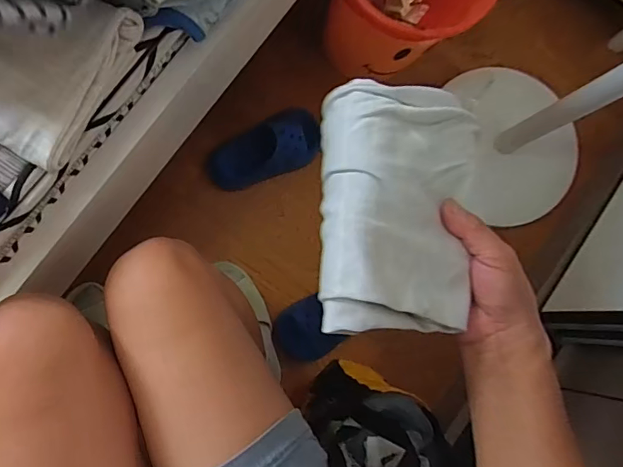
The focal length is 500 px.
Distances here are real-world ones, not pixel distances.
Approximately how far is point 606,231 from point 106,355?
0.836m

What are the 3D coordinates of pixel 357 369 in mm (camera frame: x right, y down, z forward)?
(71, 230, 857)

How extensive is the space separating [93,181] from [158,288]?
5.08 inches

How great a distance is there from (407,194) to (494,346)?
0.133 meters

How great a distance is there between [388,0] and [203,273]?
634mm

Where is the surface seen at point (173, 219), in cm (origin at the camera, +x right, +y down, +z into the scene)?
(-24.9, -2.5, 86.5)

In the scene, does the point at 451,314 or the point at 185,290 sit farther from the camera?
the point at 185,290

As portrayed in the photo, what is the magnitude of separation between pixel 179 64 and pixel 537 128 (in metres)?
0.675

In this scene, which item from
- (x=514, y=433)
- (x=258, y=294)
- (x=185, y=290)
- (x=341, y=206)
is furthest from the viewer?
(x=258, y=294)

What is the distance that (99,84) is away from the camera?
0.395 meters

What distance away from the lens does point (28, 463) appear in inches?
14.23

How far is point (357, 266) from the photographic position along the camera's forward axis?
0.341 meters

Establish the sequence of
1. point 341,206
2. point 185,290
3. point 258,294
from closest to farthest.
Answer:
point 341,206 → point 185,290 → point 258,294

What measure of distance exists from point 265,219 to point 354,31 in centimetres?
33.8

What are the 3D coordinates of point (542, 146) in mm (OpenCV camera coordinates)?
(390, -148, 991)

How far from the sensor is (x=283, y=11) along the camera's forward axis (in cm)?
67.0

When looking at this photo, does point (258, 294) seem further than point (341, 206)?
Yes

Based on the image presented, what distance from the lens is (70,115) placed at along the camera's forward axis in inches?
14.95

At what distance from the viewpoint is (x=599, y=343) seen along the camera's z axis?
0.792 metres

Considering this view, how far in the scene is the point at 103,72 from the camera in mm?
393

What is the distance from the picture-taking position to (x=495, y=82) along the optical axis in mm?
982

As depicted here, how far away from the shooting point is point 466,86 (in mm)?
1006

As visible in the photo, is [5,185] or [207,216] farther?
[207,216]
